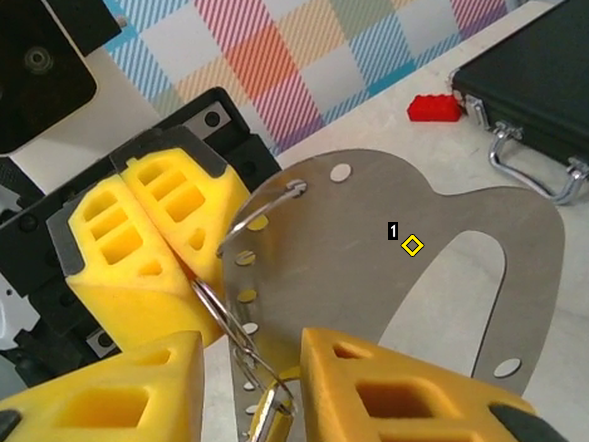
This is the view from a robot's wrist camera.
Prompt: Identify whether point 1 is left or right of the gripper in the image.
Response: I'm going with right.

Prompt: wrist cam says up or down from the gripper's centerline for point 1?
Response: It has to go up to point at point 1.

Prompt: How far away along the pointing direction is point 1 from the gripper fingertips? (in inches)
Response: Approx. 0.8 in.

